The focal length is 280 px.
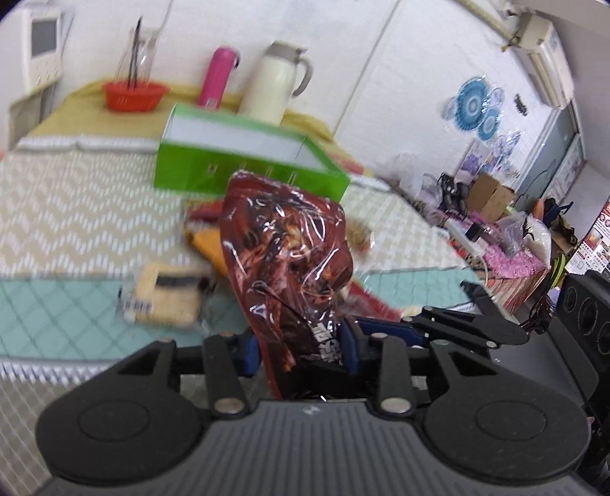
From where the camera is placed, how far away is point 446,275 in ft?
1.516

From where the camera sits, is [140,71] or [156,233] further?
[140,71]

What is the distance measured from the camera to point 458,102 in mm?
1085

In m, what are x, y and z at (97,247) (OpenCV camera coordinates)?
(-0.209, -0.006, 0.214)

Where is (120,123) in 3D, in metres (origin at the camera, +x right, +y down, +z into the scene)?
(-0.398, -0.266, 0.436)

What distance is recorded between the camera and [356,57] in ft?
2.586

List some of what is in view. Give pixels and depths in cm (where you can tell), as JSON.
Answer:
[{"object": "open green box", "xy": [244, 160], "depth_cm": 33.8}, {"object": "red basket", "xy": [134, 94], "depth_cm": 45.6}, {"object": "dark red shiny snack bag", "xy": [286, 252]}, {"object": "cracker packet", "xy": [168, 298], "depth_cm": 20.0}]

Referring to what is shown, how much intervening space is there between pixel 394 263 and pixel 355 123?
0.750 meters

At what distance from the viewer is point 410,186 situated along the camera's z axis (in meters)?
1.062

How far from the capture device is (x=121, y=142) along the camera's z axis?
37.9 cm

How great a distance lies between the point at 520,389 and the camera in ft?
0.179

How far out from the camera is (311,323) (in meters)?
0.140

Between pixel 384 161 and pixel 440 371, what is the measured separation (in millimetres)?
1205

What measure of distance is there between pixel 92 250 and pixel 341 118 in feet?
3.040

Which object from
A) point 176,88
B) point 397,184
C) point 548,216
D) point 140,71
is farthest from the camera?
point 548,216

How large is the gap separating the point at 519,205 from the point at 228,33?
2647mm

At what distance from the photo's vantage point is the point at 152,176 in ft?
1.111

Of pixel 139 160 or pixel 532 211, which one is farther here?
pixel 532 211
